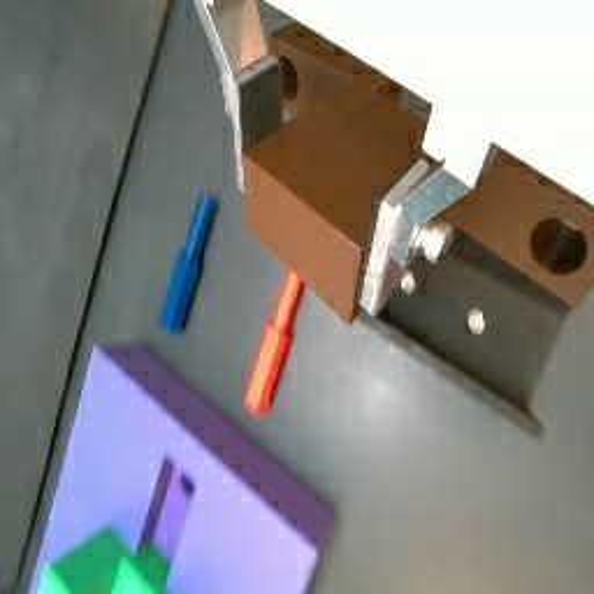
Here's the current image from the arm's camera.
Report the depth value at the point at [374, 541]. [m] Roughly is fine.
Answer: 0.29 m.
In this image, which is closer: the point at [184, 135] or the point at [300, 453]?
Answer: The point at [300, 453].
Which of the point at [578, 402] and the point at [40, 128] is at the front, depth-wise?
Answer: The point at [578, 402].
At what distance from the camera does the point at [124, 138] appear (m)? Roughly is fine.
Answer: 0.37 m.
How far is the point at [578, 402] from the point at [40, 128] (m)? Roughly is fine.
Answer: 0.47 m.
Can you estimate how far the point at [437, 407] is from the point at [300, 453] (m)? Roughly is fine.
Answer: 0.11 m.
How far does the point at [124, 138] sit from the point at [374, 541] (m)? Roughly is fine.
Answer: 0.37 m.
